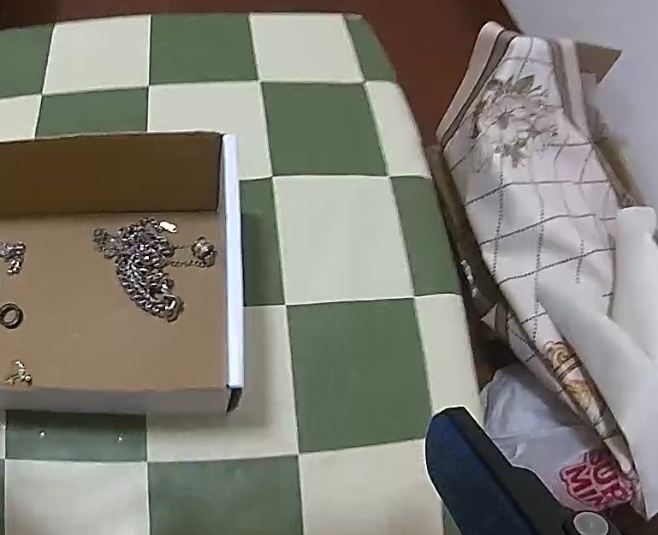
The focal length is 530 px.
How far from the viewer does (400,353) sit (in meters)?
0.289

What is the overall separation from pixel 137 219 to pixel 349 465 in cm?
17.8

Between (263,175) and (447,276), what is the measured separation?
0.416 ft

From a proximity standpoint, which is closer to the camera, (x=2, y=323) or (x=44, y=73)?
(x=2, y=323)

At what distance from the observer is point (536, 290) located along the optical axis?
24.37 inches

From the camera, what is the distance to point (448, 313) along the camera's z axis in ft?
1.002

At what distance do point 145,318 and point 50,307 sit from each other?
0.175 feet

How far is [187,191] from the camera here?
0.275 metres

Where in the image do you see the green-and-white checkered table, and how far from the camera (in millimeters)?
(210,501), 237 millimeters

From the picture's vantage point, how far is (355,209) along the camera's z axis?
31.9cm

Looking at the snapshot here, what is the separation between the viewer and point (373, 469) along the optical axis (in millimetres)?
261

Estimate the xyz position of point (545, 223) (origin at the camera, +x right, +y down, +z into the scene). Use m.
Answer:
(0.275, -0.052, 0.623)

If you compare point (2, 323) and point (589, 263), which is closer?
point (2, 323)

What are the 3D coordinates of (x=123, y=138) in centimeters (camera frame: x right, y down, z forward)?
(-9.4, -6.1, 22.8)

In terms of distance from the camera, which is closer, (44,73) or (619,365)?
(44,73)

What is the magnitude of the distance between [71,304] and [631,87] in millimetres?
879

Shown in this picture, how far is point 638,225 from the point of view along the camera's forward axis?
596 millimetres

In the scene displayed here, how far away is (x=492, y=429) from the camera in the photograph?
0.683 m

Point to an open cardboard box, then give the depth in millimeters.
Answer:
[235,269], 212 millimeters
